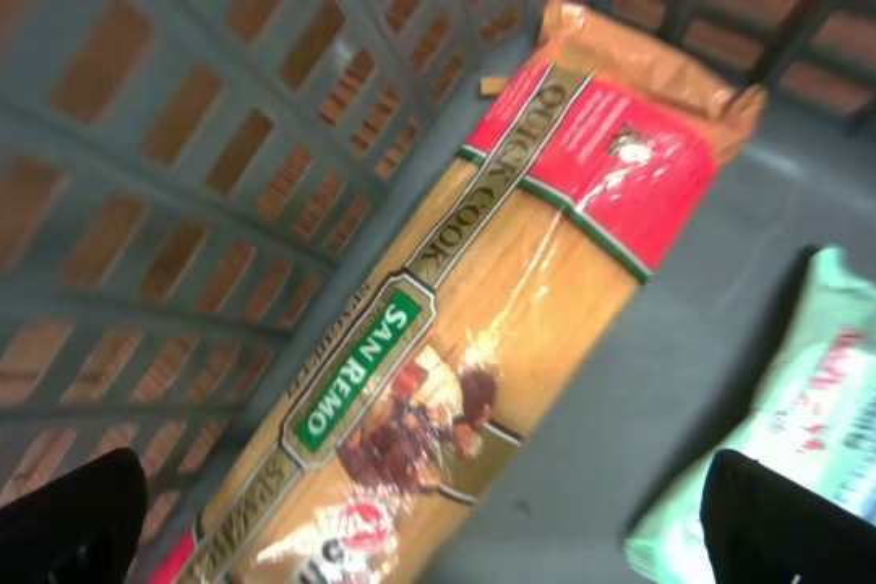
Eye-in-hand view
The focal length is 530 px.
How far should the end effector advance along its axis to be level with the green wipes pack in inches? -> 2.2
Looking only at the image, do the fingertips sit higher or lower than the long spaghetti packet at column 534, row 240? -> lower
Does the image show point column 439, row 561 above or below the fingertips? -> below
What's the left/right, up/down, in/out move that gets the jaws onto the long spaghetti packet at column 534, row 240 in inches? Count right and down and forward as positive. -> (1.7, -0.3, 4.1)
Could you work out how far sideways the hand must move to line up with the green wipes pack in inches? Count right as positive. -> 5.2
